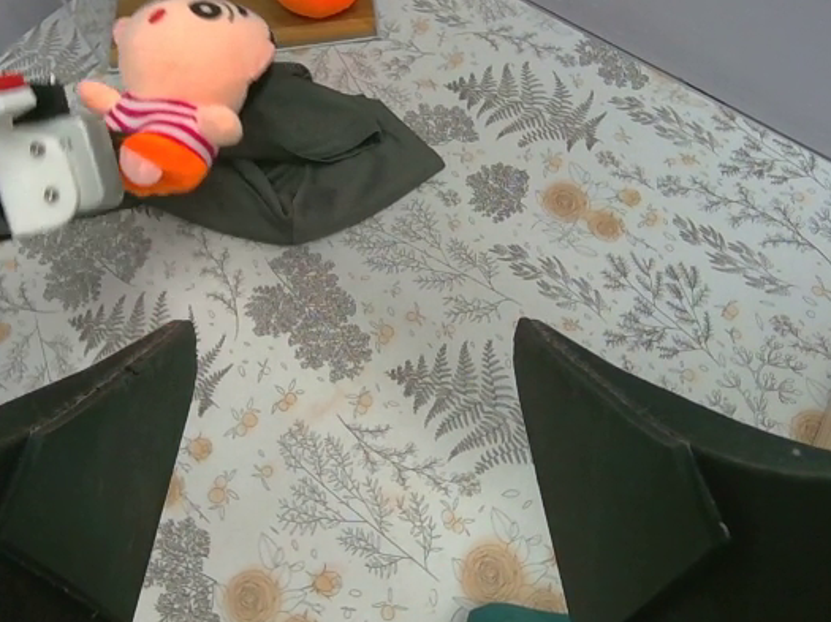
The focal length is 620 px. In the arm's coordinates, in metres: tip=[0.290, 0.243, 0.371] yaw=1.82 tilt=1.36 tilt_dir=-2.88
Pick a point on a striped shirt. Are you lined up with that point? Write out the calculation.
Striped shirt: pixel (171, 119)
Spot straight below the gripper: (401, 501)
Gap right in the picture ~ -0.143 m
Gap up in the picture ~ 0.223 m
Picture right, in the arm's axes = (cos(yaw), sin(yaw)) = (cos(1.82), sin(1.82)) = (-0.247, 0.969)
Picture up, in the arm's axes = (-sin(yaw), cos(yaw)) = (-0.969, -0.247)
Move = gap right * picture right + gap up * picture up = -0.143 * (-0.247, 0.969) + 0.223 * (-0.969, -0.247) = (-0.181, -0.194) m
Target = tip + move = (0.290, 0.243) + (-0.181, -0.194) = (0.109, 0.049) m
Length of the move = sqrt((-0.181)**2 + (-0.194)**2) = 0.265 m
Lined up (within 0.02 m)? 0.265 >= 0.02, so no
